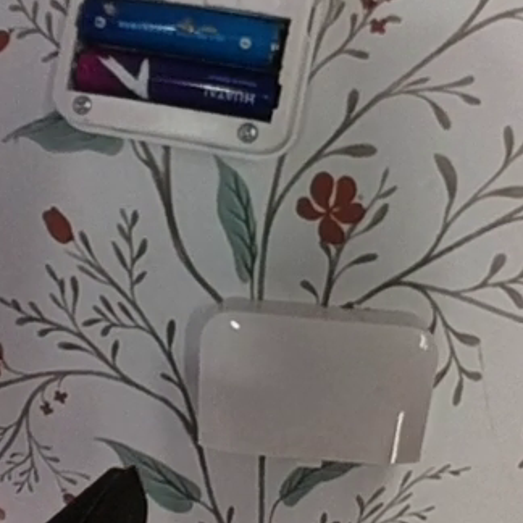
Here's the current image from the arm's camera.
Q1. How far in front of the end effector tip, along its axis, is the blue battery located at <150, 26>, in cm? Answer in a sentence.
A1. The fingertips would draw level with the blue battery located at <150, 26> after a forward move of 4.6 cm.

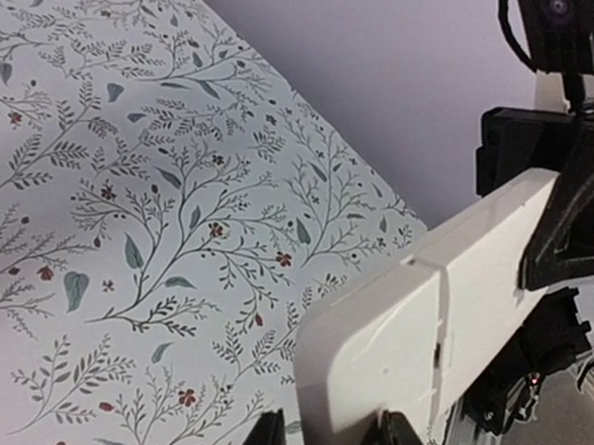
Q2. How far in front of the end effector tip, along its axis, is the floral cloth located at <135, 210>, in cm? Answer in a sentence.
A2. The fingertips would draw level with the floral cloth located at <135, 210> after a forward move of 26.9 cm.

